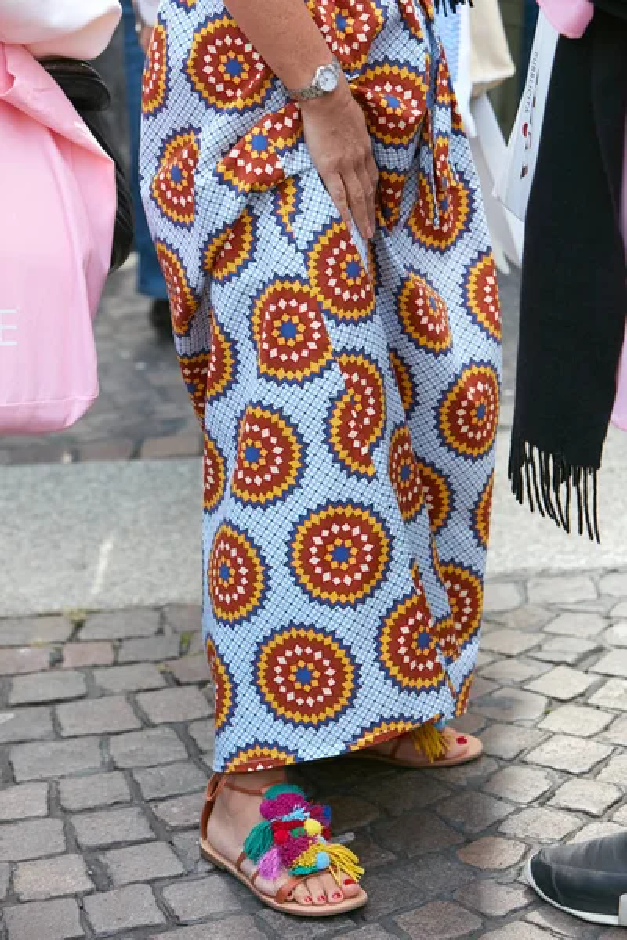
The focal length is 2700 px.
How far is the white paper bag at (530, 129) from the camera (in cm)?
411.8
